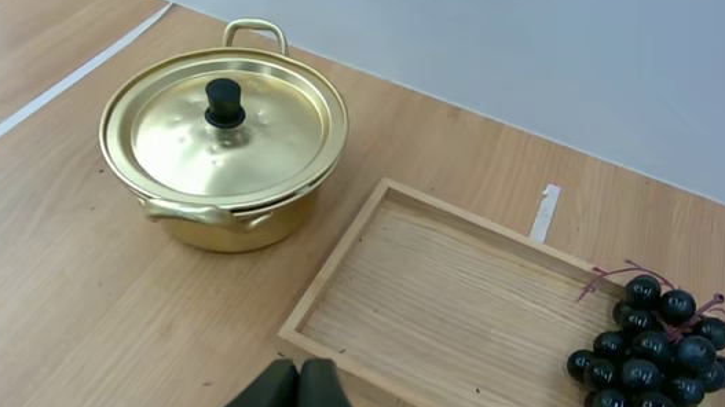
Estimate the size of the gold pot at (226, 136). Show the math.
True size ≈ 16.6 cm
Edges: (170, 60), (298, 227)
Size in pixels = sqrt((298 - 170)^2 + (227 - 60)^2) = 210 px
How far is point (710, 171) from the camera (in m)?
0.462
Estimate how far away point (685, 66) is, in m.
0.411
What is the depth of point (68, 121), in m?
0.471
